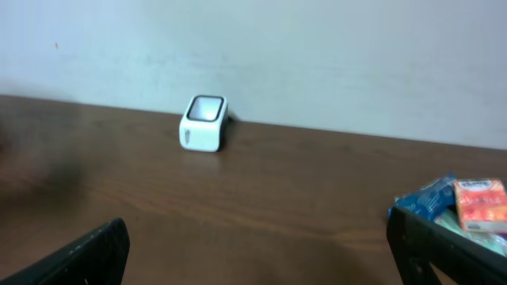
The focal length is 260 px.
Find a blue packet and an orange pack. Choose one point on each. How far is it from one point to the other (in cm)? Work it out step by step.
Blue packet: pixel (426, 202), depth ≈ 37.0 cm
Orange pack: pixel (481, 196), depth ≈ 36.2 cm
Gap across the image ≈ 7.3 cm
Depth gap = 37.0 - 36.2 = 0.8 cm
Distance = √(gap across the image² + depth gap²) = √(7.3² + 0.8²) = 7.3 cm
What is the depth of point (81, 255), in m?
0.070
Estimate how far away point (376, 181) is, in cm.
48.2
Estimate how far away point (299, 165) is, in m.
0.520
